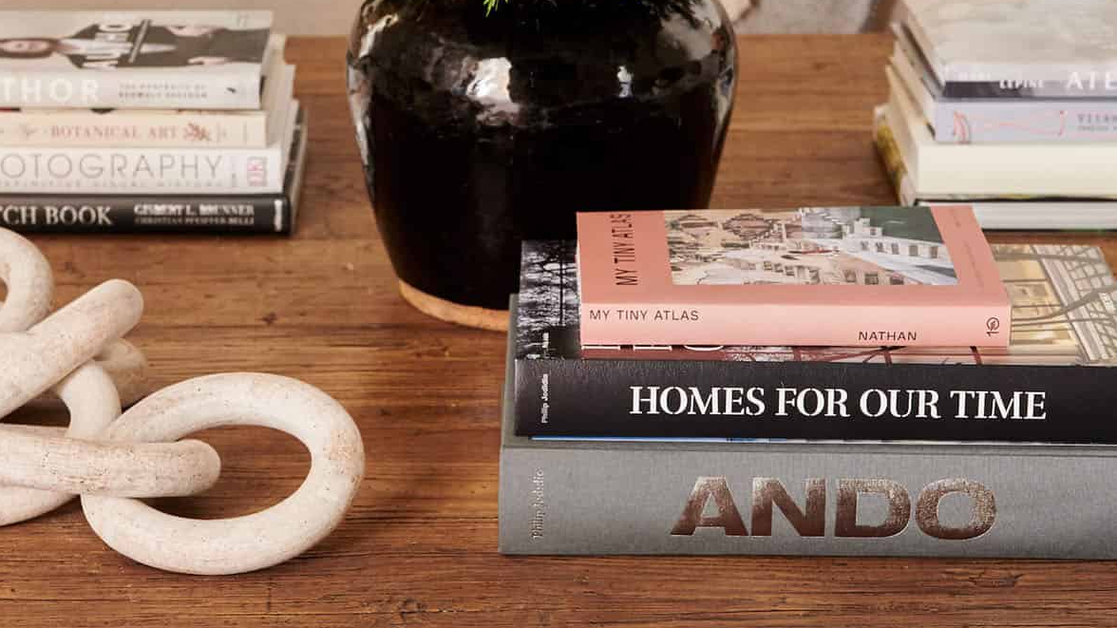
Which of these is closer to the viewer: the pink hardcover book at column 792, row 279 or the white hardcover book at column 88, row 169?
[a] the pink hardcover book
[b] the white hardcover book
a
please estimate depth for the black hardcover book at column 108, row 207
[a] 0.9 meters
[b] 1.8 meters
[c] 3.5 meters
b
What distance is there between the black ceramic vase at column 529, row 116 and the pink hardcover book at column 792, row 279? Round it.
0.2 meters
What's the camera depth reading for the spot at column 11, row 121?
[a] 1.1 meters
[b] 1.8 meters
b
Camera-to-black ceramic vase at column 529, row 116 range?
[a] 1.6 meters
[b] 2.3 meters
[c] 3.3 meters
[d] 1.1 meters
a
